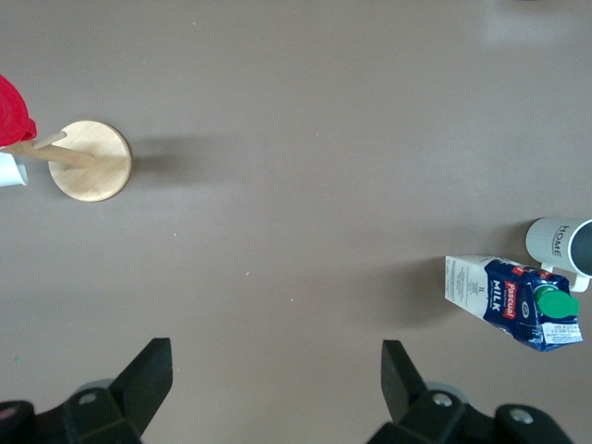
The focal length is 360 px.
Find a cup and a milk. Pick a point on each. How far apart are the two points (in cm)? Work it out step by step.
Cup: pixel (562, 245), depth ≈ 49.3 cm
Milk: pixel (513, 301), depth ≈ 41.8 cm
Difference across the image ≈ 12.9 cm
Depth difference = 49.3 − 41.8 = 7.5 cm
Straight-line distance = √(difference across the image² + depth difference²) = √(12.9² + 7.5²) = 14.9 cm
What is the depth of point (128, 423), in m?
0.087
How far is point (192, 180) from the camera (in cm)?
56.7
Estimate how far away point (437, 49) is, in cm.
55.7
